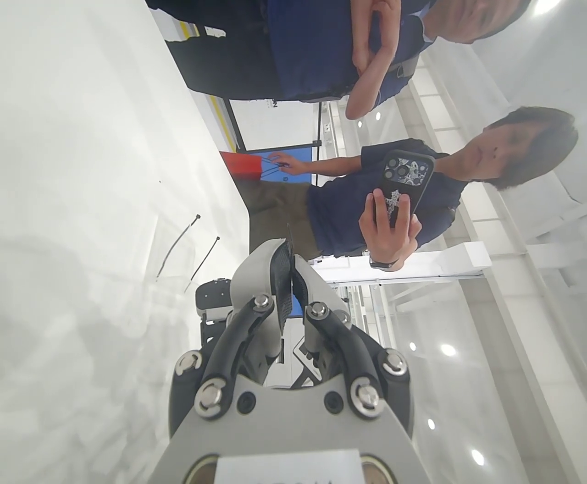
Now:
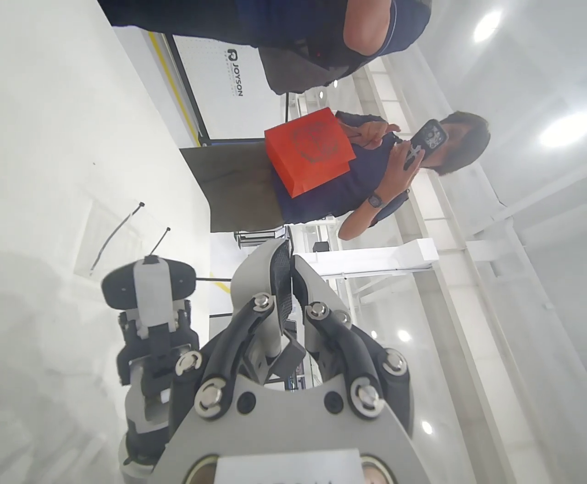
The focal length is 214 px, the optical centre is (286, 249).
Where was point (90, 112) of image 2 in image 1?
[155, 136]
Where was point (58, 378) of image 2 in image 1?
[129, 377]
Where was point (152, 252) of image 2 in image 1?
[204, 260]
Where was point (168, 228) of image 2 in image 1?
[217, 237]
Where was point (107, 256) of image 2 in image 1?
[169, 264]
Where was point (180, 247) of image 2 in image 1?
[226, 254]
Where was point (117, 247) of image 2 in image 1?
[177, 256]
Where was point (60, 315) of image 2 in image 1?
[133, 318]
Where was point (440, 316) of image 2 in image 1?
[495, 328]
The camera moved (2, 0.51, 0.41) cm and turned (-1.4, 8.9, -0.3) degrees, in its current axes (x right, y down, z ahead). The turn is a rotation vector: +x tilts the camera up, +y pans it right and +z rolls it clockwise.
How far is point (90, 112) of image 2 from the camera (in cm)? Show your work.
Same point in image 1: (155, 136)
Lens distortion: too large to triangulate
Depth ≈ 24.8 cm
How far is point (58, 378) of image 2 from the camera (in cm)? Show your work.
Same point in image 1: (129, 377)
Lens distortion: too large to triangulate
Depth ≈ 18.9 cm
